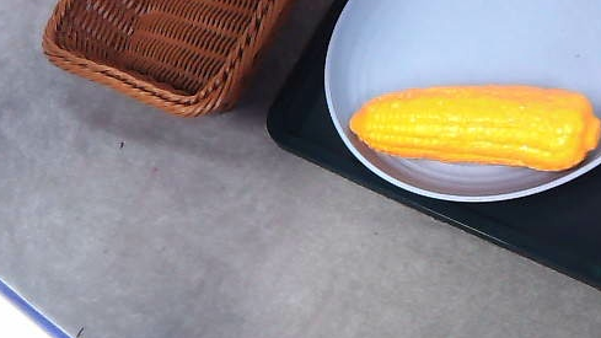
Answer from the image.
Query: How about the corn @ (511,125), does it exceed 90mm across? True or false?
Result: false
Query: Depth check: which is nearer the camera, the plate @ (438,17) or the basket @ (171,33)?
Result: the plate
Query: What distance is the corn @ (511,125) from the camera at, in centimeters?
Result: around 29.8cm
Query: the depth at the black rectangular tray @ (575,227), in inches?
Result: around 12.2in
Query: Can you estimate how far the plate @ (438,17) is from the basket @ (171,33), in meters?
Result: around 0.217m
